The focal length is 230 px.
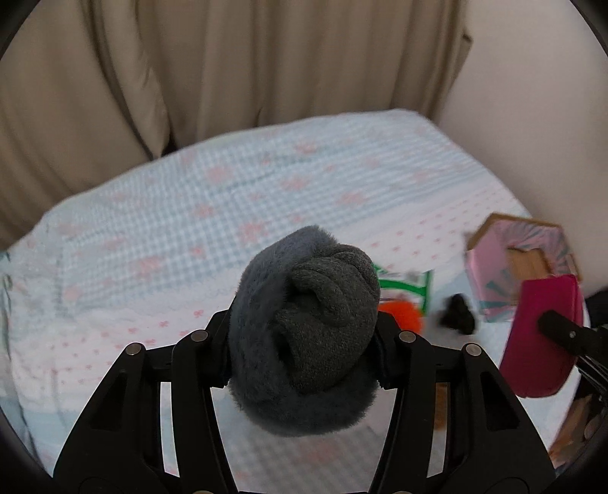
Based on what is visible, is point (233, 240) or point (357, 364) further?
point (233, 240)

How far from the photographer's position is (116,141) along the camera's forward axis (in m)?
0.392

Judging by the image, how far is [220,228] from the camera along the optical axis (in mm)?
401

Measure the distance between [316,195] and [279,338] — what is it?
0.411m

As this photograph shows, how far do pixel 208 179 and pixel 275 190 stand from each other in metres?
0.148

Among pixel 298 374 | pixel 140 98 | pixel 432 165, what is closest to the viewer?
pixel 298 374

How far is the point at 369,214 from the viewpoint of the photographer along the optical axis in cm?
43.6

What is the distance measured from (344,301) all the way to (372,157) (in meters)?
0.544

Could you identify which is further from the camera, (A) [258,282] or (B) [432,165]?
(B) [432,165]

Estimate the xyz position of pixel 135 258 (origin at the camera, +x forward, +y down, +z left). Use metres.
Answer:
(0.348, 0.041, 0.306)

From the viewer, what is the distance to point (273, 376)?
6.6 centimetres

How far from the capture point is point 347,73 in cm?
59.3

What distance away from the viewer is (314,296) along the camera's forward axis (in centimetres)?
8.0

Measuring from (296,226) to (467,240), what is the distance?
0.347 metres

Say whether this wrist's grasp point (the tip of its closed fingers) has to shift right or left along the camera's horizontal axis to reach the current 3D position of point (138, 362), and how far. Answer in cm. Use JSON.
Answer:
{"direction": "left", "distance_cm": 5.4}

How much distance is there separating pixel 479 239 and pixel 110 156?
82.2 cm

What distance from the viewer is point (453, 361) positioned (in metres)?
0.062

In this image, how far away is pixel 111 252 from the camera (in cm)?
34.9

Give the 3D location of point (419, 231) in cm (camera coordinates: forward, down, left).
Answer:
(40.9, -0.8, -22.0)

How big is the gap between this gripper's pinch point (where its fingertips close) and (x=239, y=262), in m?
0.251

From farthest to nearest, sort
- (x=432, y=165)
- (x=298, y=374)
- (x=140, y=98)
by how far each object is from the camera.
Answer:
1. (x=432, y=165)
2. (x=140, y=98)
3. (x=298, y=374)

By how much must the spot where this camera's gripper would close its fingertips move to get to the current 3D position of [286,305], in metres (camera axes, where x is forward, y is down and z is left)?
(-0.051, -0.011, 0.006)

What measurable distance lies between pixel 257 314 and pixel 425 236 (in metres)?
0.409

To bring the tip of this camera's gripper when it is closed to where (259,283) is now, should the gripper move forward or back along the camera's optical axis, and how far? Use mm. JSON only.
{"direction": "back", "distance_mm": 49}

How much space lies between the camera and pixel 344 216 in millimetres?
434

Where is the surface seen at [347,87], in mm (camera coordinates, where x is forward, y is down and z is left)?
(634, -473, -138)
